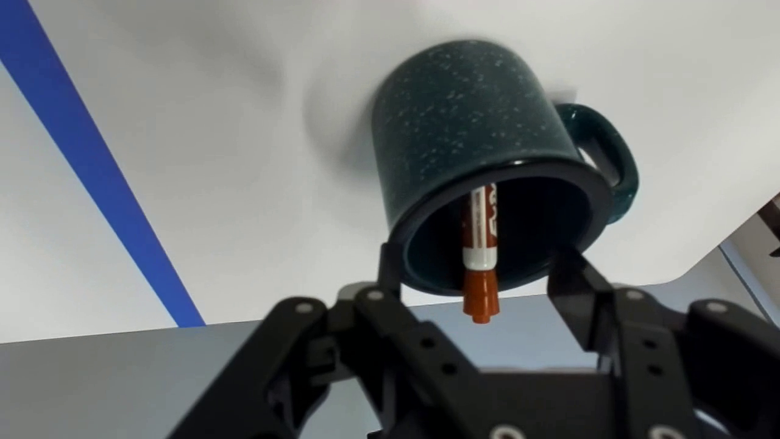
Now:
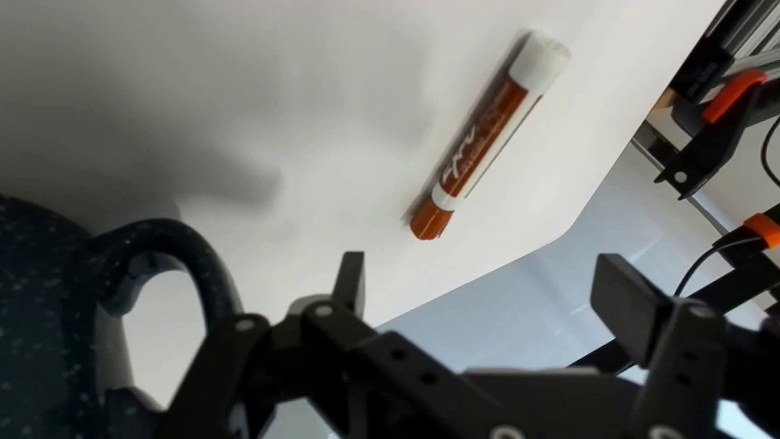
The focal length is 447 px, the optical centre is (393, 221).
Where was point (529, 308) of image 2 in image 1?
hidden
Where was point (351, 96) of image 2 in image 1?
[620, 94]
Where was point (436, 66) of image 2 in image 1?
[672, 92]
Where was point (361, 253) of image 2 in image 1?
moved
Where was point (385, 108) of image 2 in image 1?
[630, 109]
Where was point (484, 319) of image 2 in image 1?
hidden
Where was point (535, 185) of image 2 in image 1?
[679, 214]
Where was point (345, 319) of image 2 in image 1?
on the gripper
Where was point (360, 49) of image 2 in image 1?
[642, 67]
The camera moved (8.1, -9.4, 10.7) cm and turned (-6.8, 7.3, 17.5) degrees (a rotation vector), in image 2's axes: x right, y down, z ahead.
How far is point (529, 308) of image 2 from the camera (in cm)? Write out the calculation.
Match in image 1: hidden, so can't triangulate
Estimated depth: about 111.8 cm
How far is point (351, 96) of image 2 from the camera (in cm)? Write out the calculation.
Match in image 1: (620, 94)
Lens distortion: small
With the camera's turn undone = (620, 94) rotated by (6.8, -7.3, -17.5) degrees = (507, -12)
Parallax in x = 507 - 351 = 156 px
Pixels from centre = 507 - 393 = 114 px
Depth = (focal length * move right - pixels from centre * move ahead) / parallax = (447 * 8.1 - 114 * 10.7) / 156 = (3620.7 - 1219.8) / 156 = 2400.9 / 156 = 15.4 cm
